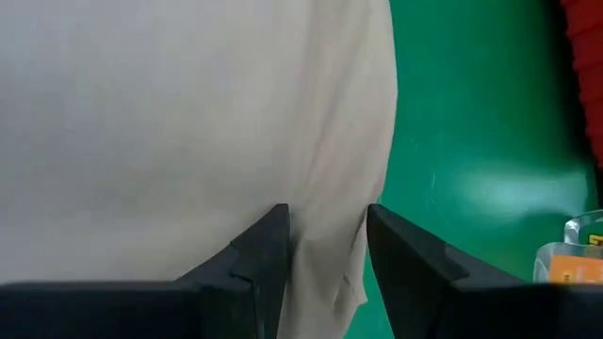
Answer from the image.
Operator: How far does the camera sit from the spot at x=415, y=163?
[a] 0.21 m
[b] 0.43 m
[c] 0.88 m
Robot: [a]
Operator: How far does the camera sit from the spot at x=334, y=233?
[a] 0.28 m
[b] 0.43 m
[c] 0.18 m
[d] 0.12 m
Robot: [d]
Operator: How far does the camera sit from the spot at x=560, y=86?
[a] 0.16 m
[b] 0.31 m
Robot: [b]
